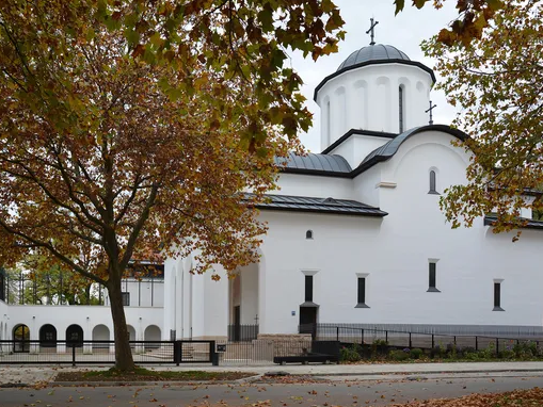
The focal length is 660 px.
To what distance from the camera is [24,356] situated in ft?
72.8

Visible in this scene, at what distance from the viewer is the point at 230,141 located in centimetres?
1633

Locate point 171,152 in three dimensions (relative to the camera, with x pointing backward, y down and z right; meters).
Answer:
(-15.65, -1.20, -2.38)

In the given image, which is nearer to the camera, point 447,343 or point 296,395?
point 296,395

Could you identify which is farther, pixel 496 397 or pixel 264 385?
pixel 264 385

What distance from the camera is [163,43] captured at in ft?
22.8

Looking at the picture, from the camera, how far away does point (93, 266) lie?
903 inches

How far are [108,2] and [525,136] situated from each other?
877 centimetres

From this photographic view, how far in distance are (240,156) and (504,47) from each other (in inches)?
264

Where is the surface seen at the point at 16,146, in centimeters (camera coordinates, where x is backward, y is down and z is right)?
(-1546, -135, -601)

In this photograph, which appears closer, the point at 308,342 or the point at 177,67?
the point at 177,67

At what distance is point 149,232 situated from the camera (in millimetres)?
19776

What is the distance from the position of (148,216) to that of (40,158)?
4667mm

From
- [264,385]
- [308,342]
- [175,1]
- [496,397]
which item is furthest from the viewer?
[308,342]

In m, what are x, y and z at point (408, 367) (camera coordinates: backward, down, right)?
(-23.48, 5.75, 4.79)

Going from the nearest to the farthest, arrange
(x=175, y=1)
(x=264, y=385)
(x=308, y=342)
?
(x=175, y=1)
(x=264, y=385)
(x=308, y=342)

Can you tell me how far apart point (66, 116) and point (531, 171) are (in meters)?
9.62

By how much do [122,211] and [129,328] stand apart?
132 ft

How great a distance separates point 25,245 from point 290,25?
14.0 meters

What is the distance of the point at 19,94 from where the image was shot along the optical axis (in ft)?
30.4

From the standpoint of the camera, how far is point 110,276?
1829cm

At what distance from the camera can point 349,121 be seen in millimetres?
40092

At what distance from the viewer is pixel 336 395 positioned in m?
13.8
